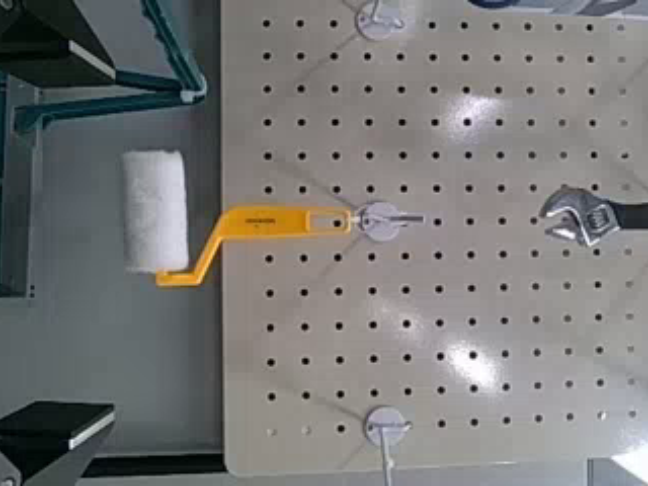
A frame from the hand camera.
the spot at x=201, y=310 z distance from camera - 0.39 meters.
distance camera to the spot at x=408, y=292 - 0.38 meters.
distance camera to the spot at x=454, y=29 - 0.38 meters.
